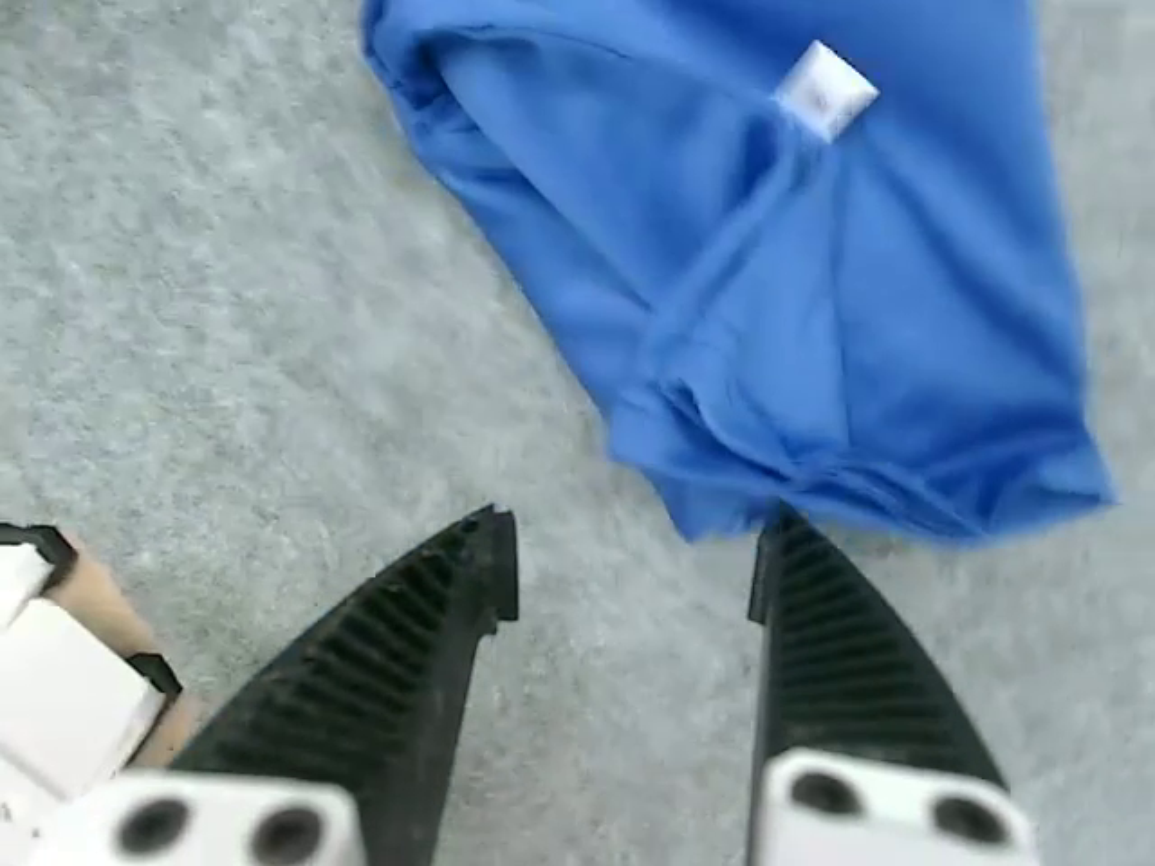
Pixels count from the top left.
Looking through the camera, the small white tag is about 19.5 cm away.
From the image, the width of the small white tag is estimated at 1.9 cm.
